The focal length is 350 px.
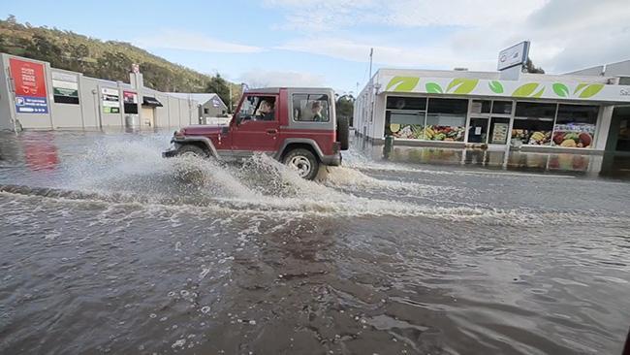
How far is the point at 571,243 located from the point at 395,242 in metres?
2.74

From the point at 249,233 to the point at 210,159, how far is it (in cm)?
423

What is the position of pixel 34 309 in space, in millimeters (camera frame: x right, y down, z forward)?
(-2419, 1141, 3006)

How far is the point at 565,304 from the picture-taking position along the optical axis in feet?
11.3

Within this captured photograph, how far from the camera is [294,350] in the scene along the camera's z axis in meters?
2.61

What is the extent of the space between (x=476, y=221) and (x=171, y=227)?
5097mm

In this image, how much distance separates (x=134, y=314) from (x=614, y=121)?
33962 mm

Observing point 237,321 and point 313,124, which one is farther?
point 313,124

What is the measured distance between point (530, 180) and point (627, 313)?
9.15m

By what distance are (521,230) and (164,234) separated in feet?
18.6

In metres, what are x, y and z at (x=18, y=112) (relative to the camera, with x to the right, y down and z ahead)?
(-18.31, -4.05, 21.56)

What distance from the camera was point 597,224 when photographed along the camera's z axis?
647 centimetres

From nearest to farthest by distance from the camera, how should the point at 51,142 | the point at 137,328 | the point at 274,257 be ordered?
the point at 137,328, the point at 274,257, the point at 51,142

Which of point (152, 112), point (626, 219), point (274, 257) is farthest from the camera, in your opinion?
point (152, 112)

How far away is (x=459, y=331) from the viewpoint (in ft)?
9.65

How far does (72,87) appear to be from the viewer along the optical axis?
85.4 feet

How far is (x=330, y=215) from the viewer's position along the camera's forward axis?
6035 mm

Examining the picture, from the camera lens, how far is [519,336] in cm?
291

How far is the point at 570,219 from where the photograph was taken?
6668 mm

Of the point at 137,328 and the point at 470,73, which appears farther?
the point at 470,73

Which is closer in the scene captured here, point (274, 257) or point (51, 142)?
point (274, 257)

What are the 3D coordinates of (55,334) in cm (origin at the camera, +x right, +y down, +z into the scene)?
(-201, 121, 270)

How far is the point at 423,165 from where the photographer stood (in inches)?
561
